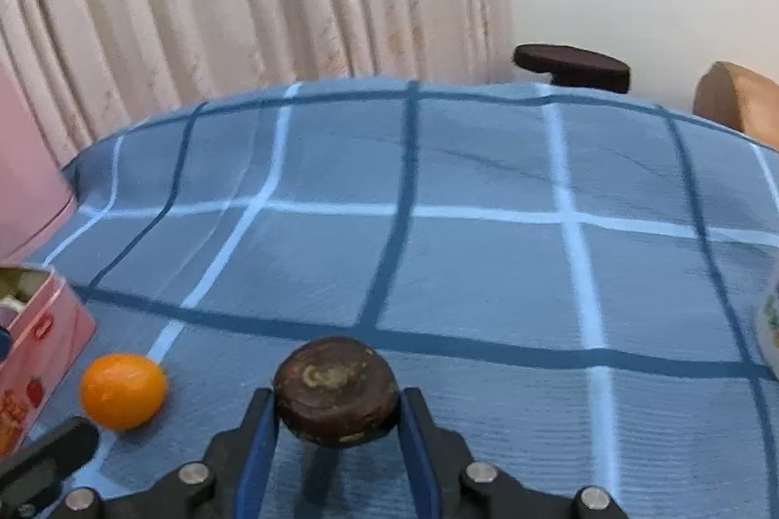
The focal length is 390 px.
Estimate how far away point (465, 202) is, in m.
0.231
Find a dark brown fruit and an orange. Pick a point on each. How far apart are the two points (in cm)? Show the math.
Dark brown fruit: at (337, 393), depth ≈ 11.1 cm
Orange: at (121, 387), depth ≈ 14.6 cm
Offset across the image ≈ 9.2 cm
Depth offset = 14.6 - 11.1 = 3.5 cm
Distance = √(offset across the image² + depth offset²) = √(9.2² + 3.5²) = 9.8 cm
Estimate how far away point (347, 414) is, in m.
0.106
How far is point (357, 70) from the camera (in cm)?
126.9
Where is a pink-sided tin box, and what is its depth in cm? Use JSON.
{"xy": [32, 303], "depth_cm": 17.2}
